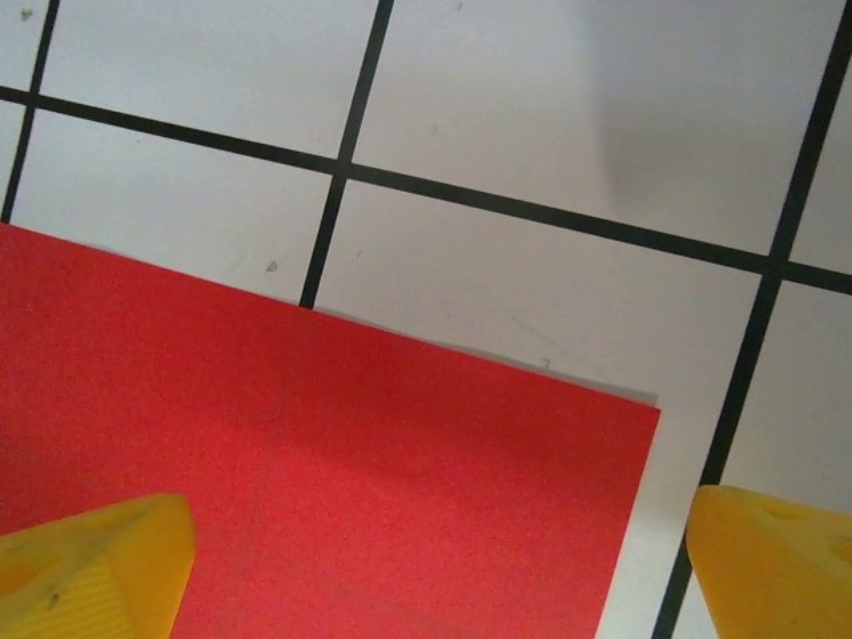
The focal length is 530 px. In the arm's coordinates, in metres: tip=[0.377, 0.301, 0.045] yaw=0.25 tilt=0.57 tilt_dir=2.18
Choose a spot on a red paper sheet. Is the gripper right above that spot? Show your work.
Red paper sheet: pixel (386, 485)
Where the gripper would land: (465, 480)
Offset right in the image ≈ -0.020 m
Offset up in the image ≈ -0.001 m
Image right, in the arm's axes = (cos(yaw), sin(yaw)) = (cos(0.25), sin(0.25)) = (0.969, 0.247)
Image up, in the arm's axes = (-sin(yaw), cos(yaw)) = (-0.247, 0.969)
Move = offset right × image right + offset up × image up = -0.020 × (0.969, 0.247) + (-0.001) × (-0.247, 0.969) = (-0.019, -0.006) m
Target = tip + move = (0.377, 0.301) + (-0.019, -0.006) = (0.358, 0.295) m
Distance to move = √((-0.019)² + (-0.006)²) = 0.01992 m
Lined up (within 0.02 m)? 0.01992 < 0.02, so yes
